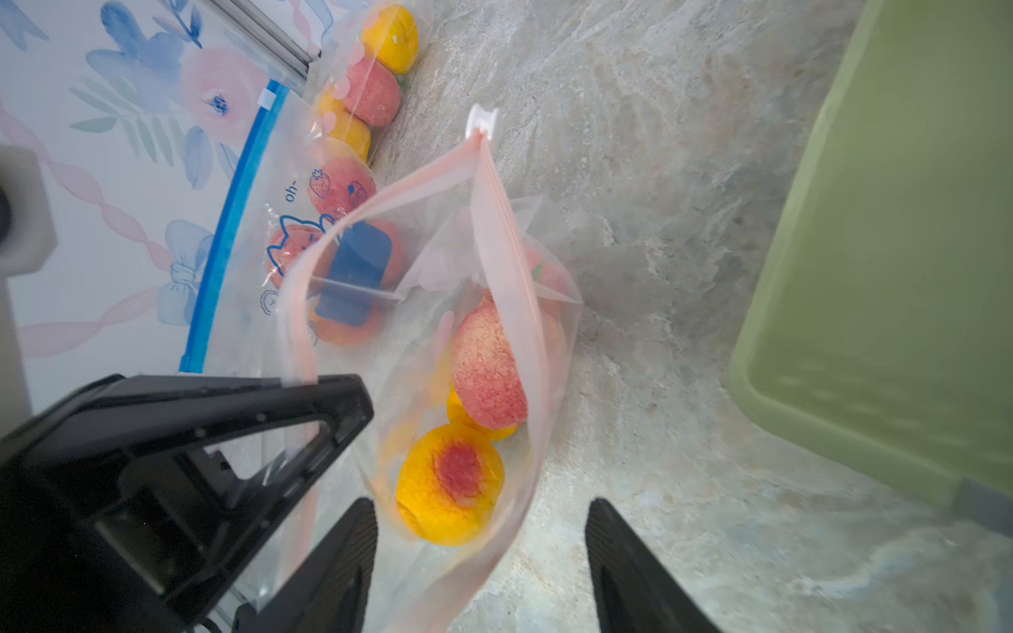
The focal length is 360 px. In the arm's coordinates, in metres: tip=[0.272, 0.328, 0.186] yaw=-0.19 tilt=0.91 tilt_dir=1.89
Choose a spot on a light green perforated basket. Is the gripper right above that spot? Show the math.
Light green perforated basket: pixel (873, 357)
Where the gripper would land: (625, 468)
Gap right in the picture ≈ 0.130 m
Gap up in the picture ≈ 0.057 m
Picture right, in the arm's axes = (cos(yaw), sin(yaw)) = (cos(-0.19), sin(-0.19)) = (0.982, -0.189)
Picture up, in the arm's axes = (-sin(yaw), cos(yaw)) = (0.189, 0.982)
Move = gap right · picture right + gap up · picture up = 0.130 · (0.982, -0.189) + 0.057 · (0.189, 0.982) = (0.138, 0.031) m
Target = tip + move = (0.272, 0.328) + (0.138, 0.031) = (0.410, 0.359) m
Distance to move = √(0.138² + 0.031²) = 0.141 m
Lined up (within 0.02 m)? 0.141 ≥ 0.02, so no
